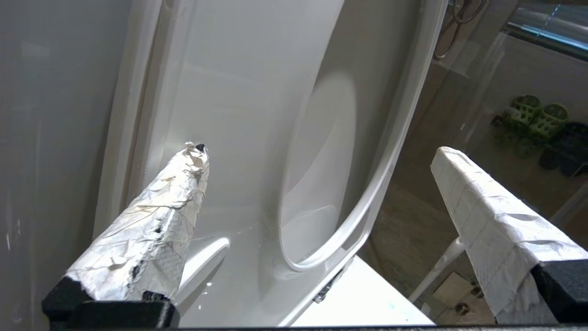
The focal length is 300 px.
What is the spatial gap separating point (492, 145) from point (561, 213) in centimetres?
38.9

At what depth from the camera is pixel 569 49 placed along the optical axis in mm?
1138

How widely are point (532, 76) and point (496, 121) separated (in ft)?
0.696

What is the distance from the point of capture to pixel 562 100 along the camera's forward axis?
3.862 feet

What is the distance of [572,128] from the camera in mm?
1176

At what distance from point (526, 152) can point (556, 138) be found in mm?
111

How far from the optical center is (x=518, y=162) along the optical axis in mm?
1295

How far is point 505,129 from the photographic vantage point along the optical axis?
51.03 inches

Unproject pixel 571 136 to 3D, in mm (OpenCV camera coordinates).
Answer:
(1112, -136, 1183)

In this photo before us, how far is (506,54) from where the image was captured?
48.77 inches

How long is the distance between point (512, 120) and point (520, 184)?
283 mm

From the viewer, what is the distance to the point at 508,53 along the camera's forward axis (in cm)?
123.3

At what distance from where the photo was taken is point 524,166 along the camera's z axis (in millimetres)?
1287

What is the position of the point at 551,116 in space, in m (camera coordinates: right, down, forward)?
(1.049, -0.219, 1.204)

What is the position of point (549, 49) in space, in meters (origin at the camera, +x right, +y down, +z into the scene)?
(1.009, -0.477, 1.168)

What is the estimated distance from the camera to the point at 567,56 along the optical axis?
3.759 feet
